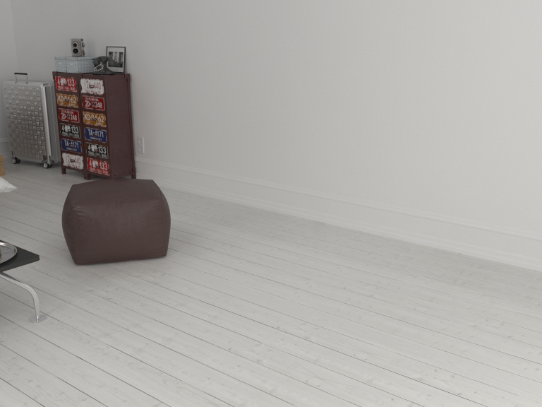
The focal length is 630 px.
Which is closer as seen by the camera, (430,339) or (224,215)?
(430,339)

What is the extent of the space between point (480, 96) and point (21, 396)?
9.11 ft

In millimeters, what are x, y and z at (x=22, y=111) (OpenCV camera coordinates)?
(-2394, -881, 6025)

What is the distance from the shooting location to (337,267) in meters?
3.56

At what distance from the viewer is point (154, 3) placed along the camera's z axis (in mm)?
5014

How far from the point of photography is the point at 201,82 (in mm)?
4873

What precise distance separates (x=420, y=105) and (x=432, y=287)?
1.14 meters

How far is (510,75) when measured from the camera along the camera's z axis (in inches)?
135

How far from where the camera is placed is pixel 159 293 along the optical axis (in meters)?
3.20

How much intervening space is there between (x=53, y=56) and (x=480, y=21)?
4157 millimetres

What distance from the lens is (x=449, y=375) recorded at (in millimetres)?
2448

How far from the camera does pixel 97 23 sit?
5510 millimetres

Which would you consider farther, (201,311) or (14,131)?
(14,131)

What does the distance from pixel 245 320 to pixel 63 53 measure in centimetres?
403

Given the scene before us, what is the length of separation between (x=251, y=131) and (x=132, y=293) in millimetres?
1858

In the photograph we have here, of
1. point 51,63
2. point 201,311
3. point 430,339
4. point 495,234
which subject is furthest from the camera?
point 51,63

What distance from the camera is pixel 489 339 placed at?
2737mm

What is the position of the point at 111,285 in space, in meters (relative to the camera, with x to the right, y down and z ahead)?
(-0.84, 0.43, 3.30)

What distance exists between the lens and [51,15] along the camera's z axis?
5.91 metres

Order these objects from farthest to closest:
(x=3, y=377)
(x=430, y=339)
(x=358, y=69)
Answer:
(x=358, y=69) > (x=430, y=339) > (x=3, y=377)

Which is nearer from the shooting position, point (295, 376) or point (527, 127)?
point (295, 376)

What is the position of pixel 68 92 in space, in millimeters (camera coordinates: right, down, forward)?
(-1790, -980, 5518)

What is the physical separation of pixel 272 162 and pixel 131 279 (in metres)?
1.61
